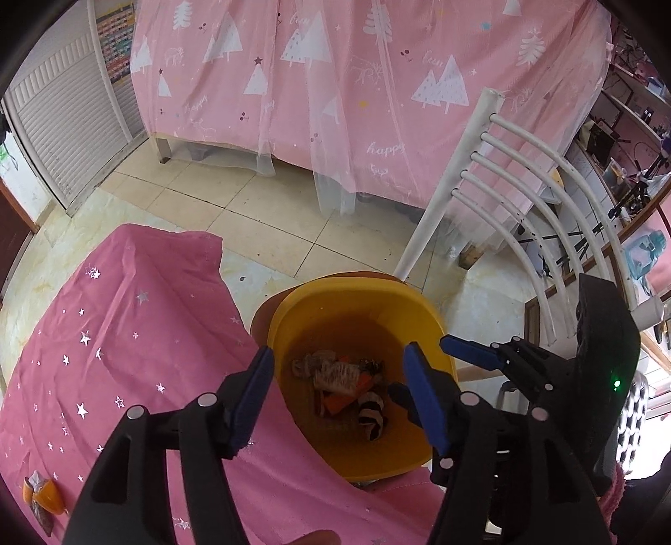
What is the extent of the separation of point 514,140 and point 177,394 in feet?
3.05

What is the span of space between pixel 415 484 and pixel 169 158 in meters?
1.98

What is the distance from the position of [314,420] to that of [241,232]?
3.053ft

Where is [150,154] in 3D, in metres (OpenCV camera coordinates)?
(-1.381, -0.967, 1.345)

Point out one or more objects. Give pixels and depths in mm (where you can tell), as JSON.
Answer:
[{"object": "yellow bin", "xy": [357, 302], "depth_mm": 334}, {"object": "pink star-print tablecloth", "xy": [118, 344]}, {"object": "pink curtain", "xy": [357, 84], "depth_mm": 683}, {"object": "orange peel", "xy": [42, 497]}]

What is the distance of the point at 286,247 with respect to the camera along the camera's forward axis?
108.6 cm

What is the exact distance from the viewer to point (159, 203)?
45.26 inches

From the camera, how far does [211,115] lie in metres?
0.90

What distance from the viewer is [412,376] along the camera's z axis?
0.335ft

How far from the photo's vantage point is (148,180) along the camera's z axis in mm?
1231

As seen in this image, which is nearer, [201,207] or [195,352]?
[195,352]

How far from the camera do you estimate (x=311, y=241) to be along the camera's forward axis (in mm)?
1108

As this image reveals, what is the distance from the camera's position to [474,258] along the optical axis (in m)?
1.03

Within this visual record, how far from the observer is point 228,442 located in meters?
0.06

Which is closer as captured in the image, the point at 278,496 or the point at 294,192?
the point at 278,496

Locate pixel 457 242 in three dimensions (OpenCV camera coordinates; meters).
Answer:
(0.537, -0.193, 1.054)

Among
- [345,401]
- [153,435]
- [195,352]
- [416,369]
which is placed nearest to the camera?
[153,435]

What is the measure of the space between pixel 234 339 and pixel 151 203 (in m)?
1.47
